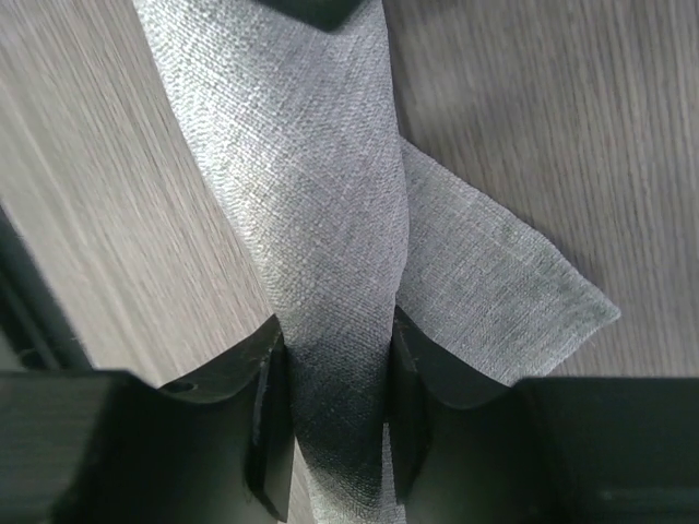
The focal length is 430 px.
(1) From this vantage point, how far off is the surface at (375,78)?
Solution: 4.1 in.
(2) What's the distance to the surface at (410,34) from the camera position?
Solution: 4.8 in.
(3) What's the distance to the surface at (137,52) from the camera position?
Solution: 5.5 in.
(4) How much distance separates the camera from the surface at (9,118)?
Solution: 6.2 in.
